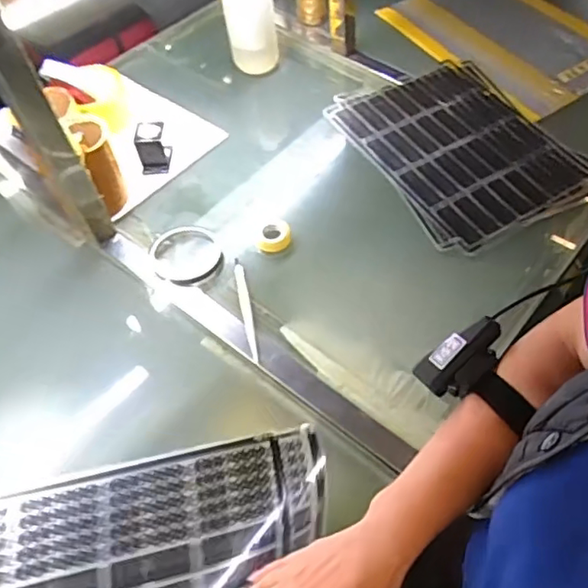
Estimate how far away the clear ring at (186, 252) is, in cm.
70.4
